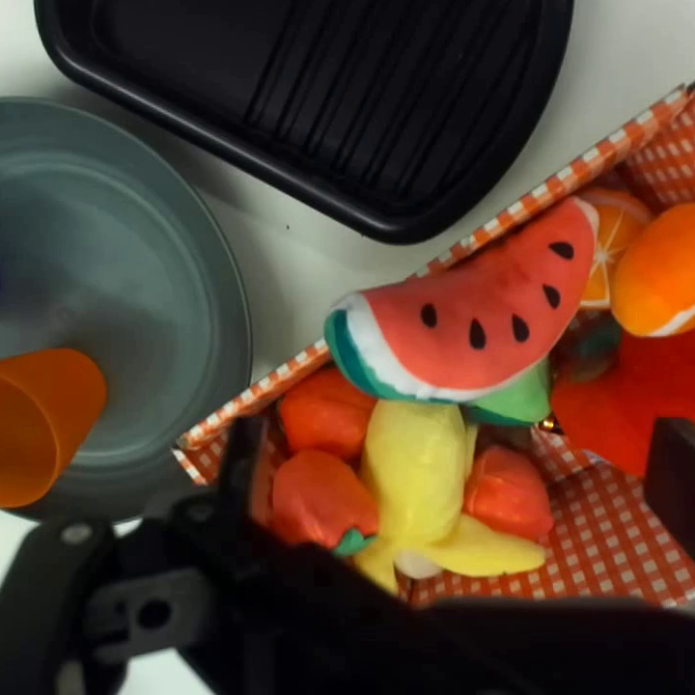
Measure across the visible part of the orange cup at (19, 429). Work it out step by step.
Physical size ≈ 7.6 cm
Edges: (1, 360), (38, 499)
Size in pixels = √((38 − 1)² + (499 − 360)²) = 144 px
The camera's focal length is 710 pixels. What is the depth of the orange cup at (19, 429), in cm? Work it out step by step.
Depth = focal length × physical size / size in pixels = 710 × 7.6 / 144 = 37.5 cm
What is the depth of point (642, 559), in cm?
31.6
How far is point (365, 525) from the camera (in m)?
0.323
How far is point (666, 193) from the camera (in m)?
0.309
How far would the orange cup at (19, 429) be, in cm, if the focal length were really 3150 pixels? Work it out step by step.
Depth = focal length × physical size / size in pixels = 3150 × 7.6 / 144 = 166.2 cm
